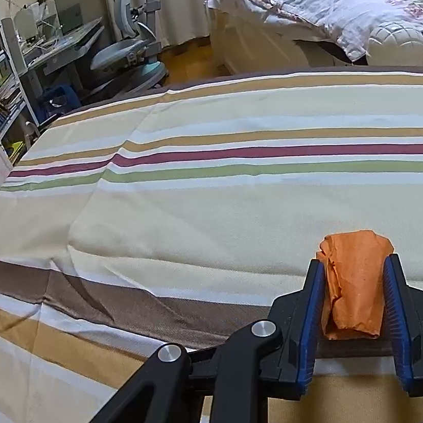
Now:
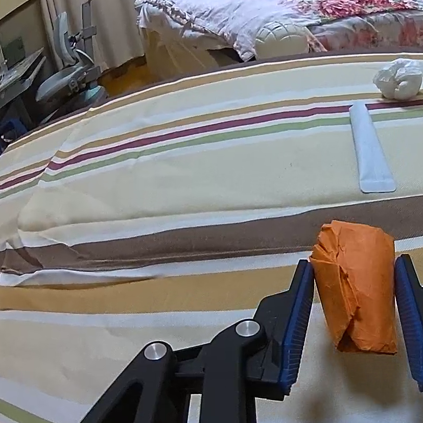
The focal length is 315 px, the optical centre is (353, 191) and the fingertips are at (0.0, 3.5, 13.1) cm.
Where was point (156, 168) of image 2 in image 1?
[296, 199]
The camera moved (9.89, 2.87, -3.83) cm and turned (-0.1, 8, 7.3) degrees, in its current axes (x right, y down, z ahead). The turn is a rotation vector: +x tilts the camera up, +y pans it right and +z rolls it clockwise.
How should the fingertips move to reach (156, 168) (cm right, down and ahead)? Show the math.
Match in image 1: (296, 199)
Lens distortion: too large to triangulate
Estimated depth ≈ 21.8 cm
Right of the camera ≈ -16.0 cm
Down from the camera ≈ -1.8 cm
Offset = (right, down, depth) − fingertips = (-16.0, -1.8, 21.8) − (0.0, 3.5, 13.1) = (-16.0, -5.3, 8.7) cm
Between the fingers? no
